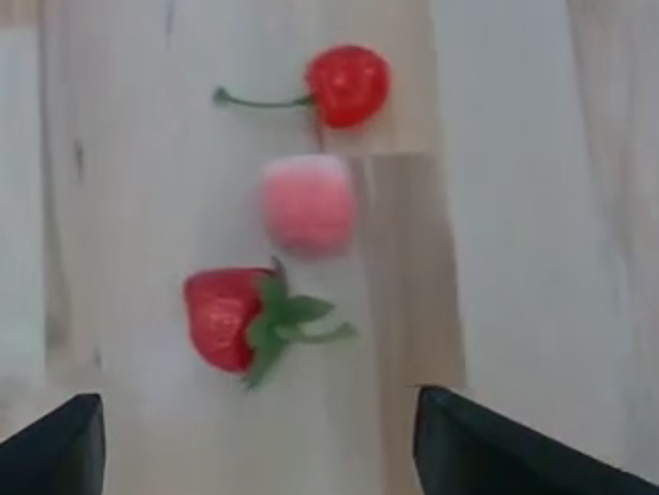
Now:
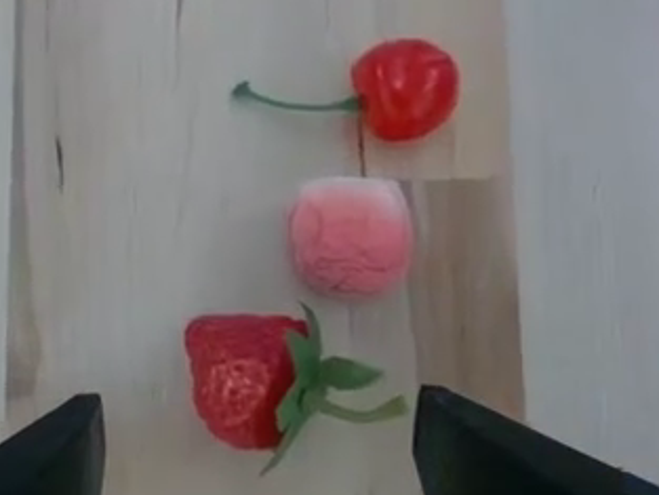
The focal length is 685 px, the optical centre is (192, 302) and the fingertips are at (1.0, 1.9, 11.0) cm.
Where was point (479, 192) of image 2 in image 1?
[416, 164]
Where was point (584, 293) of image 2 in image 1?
[507, 240]
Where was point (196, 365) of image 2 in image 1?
[191, 311]
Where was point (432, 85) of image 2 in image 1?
[368, 81]
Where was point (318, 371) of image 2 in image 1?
[286, 308]
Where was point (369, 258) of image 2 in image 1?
[324, 218]
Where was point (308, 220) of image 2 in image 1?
[274, 191]
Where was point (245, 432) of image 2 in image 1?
[226, 353]
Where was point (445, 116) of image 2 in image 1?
[380, 105]
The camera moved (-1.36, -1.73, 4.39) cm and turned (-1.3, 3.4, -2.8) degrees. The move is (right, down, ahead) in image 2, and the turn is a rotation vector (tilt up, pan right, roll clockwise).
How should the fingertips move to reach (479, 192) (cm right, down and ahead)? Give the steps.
Match in image 1: (416, 164)
Lens distortion: small
Without the rotation = (416, 164) rotated by (1.3, -3.4, 2.8) degrees = (379, 160)
Parallax in x = 379 − 479 = -100 px
Pixels from centre = 379 − 192 = 187 px
Depth = (focal length × move right − pixels from centre × move ahead) / parallax = (685 × (-1.36) − 187 × 4.39) / (-100) = (-931.6 − 820.93) / (-100) = -1752.53 / (-100) = 17.5 cm
Right of the camera = (x − centre x) × depth / focal length = (479 − 192) × 17.5 / 685 = 7.3 cm
Down from the camera = (y − centre y) × depth / focal length = (192 − 302) × 17.5 / 685 = -2.8 cm
Offset = (right, down, depth) − fingertips = (7.3, -2.8, 17.5) − (1.0, 1.9, 11.0) = (6.3, -4.7, 6.5) cm
Would the fingertips close on that exact spot? no
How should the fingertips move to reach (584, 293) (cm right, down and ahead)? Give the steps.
Match in image 1: (507, 240)
Lens distortion: small
Without the rotation = (507, 240) rotated by (1.3, -3.4, 2.8) degrees = (463, 240)
Parallax in x = 463 − 584 = -121 px
Pixels from centre = 463 − 192 = 271 px
Depth = (focal length × move right − pixels from centre × move ahead) / parallax = (685 × (-1.36) − 271 × 4.39) / (-121) = (-931.6 − 1189.69) / (-121) = -2121.29 / (-121) = 17.5 cm
Right of the camera = (x − centre x) × depth / focal length = (584 − 192) × 17.5 / 685 = 10.0 cm
Down from the camera = (y − centre y) × depth / focal length = (293 − 302) × 17.5 / 685 = -0.2 cm
Offset = (right, down, depth) − fingertips = (10.0, -0.2, 17.5) − (1.0, 1.9, 11.0) = (9.0, -2.1, 6.5) cm
Would the fingertips close on that exact spot? no
